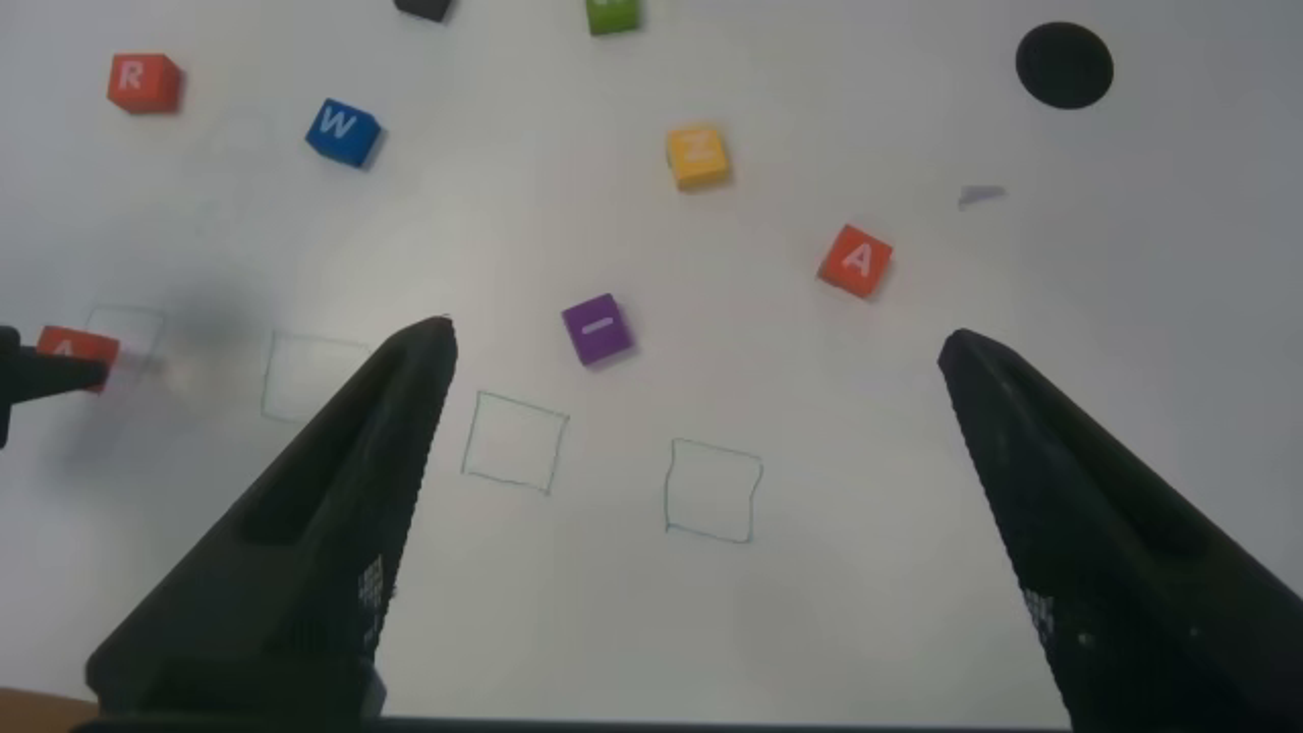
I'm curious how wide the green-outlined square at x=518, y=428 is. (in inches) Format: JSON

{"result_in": 2.0}

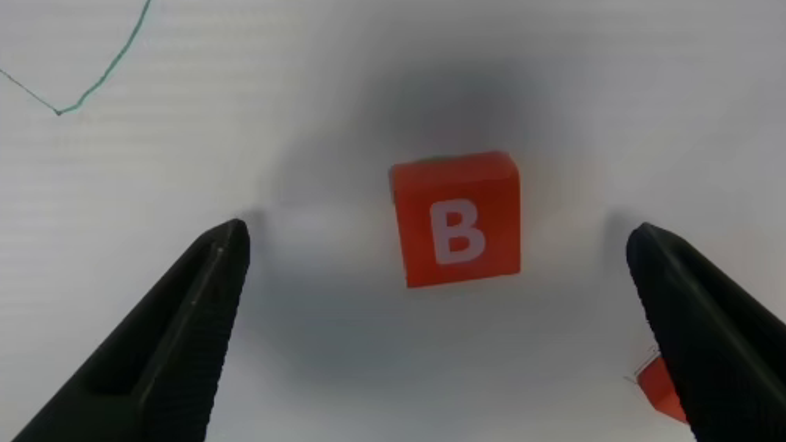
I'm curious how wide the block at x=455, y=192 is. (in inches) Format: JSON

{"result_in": 1.1}

